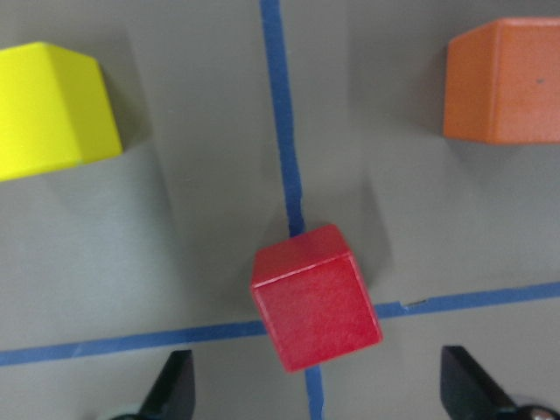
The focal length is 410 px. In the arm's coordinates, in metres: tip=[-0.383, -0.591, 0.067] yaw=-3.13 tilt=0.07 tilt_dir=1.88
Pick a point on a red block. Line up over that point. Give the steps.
Red block: pixel (308, 288)
Going straight down, the gripper lands at: (307, 321)
Offset right in the image ≈ 0.000 m
Offset up in the image ≈ 0.016 m
Image right, in the arm's axes = (cos(yaw), sin(yaw)) = (cos(-3.13), sin(-3.13)) = (-1.000, -0.012)
Image up, in the arm's axes = (-sin(yaw), cos(yaw)) = (0.012, -1.000)
Move = offset right × image right + offset up × image up = 0.000 × (-1.000, -0.012) + 0.016 × (0.012, -1.000) = (0.000, -0.016) m
Goal = tip + move = (-0.383, -0.591) + (0.000, -0.016) = (-0.383, -0.607) m
Length of the move = √(0.000² + (-0.016)²) = 0.016 m
Lined up before the move (within 0.02 m)? 0.016 < 0.02, so yes
